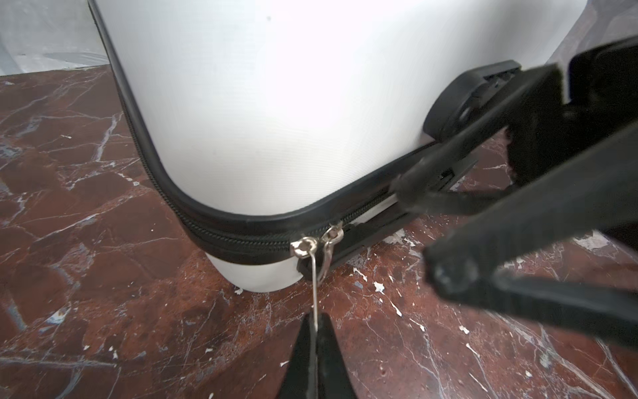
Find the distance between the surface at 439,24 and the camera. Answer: 7.6 cm.
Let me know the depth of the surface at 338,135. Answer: 7.9 cm.
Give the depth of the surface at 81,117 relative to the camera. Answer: 28.0 cm.
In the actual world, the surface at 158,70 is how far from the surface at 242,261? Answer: 7.7 cm.
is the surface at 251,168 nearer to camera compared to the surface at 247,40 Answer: No.
